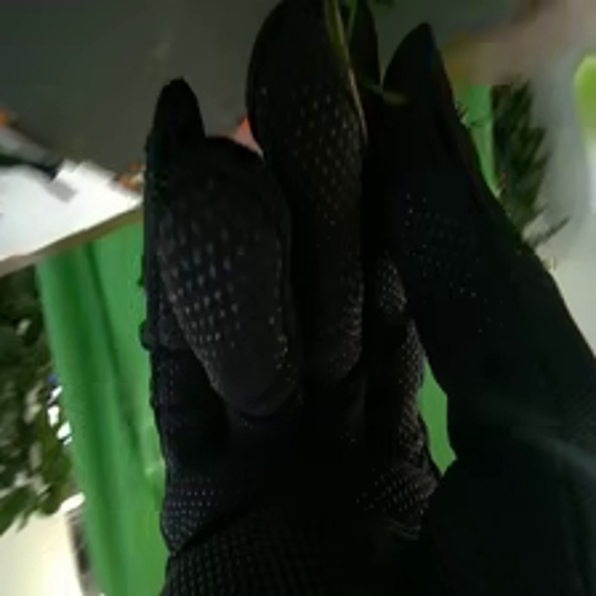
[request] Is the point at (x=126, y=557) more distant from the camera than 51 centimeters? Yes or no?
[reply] Yes
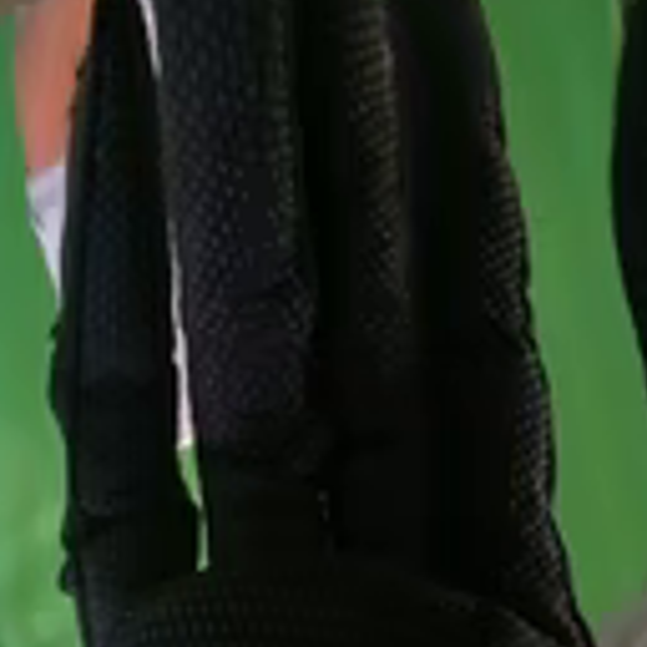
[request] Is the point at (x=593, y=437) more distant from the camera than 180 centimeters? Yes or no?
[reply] No
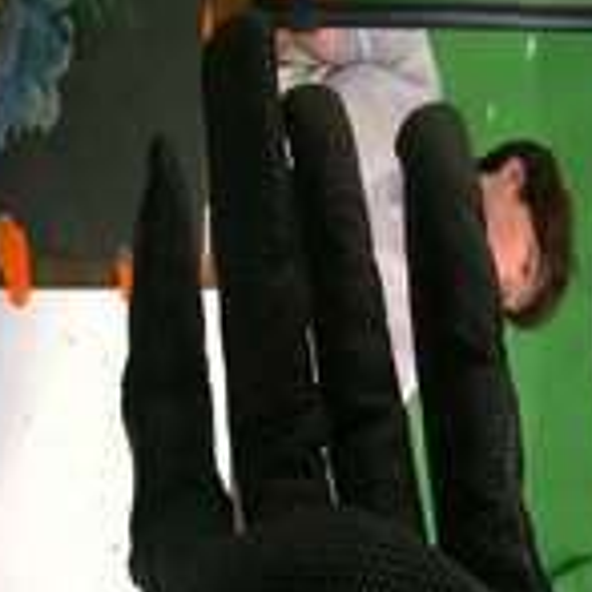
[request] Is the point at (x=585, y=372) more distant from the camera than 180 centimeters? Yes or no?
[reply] No
